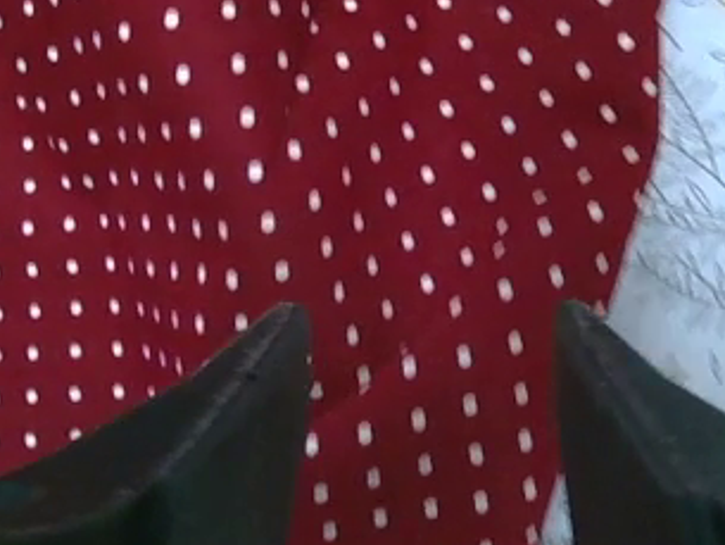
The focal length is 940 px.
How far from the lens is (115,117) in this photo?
23.0 cm

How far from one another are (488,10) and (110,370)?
0.465 feet

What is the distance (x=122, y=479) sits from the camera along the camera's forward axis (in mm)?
82

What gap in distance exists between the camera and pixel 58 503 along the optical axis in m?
0.07

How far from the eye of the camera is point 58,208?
0.873ft

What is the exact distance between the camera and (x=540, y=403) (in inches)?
8.92

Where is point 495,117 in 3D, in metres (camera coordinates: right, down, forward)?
(0.034, -0.039, 0.234)

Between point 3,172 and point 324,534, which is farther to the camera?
point 3,172

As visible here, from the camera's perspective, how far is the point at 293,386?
0.452ft

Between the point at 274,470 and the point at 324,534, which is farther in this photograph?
the point at 324,534

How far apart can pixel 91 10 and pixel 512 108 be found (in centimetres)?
10.3

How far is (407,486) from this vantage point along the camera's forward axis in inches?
8.86

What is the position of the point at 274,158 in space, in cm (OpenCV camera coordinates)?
(-2.0, -2.6, 21.4)

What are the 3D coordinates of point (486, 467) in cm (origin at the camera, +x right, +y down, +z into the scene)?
(3.0, 4.7, 22.7)

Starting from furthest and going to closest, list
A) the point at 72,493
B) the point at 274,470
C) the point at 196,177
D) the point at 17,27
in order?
the point at 17,27
the point at 196,177
the point at 274,470
the point at 72,493

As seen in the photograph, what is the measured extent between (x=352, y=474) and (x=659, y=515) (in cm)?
14.8

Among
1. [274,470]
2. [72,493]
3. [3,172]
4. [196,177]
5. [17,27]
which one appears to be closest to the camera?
[72,493]

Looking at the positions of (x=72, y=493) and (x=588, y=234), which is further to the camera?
(x=588, y=234)

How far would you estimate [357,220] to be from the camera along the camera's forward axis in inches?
8.98

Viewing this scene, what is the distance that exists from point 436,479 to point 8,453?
12.5cm

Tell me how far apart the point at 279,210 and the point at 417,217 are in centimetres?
3.8

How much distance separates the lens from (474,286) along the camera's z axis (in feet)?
0.75

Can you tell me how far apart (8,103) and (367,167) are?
0.11m
